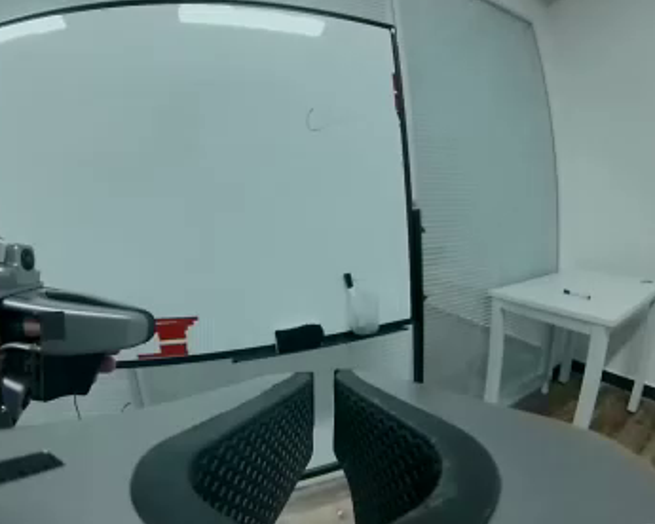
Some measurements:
Is the point at 562,278 nearer the camera than the point at 204,16, or is it the reverse?
point at 204,16
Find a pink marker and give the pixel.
not in this picture
Would you say the point at 272,114 is behind the dark marker at 574,295, depth-wise, from the camera's view?
no
Between the point at 162,61 and the point at 71,187, what's the distance? Use cm. Number only.
36.1
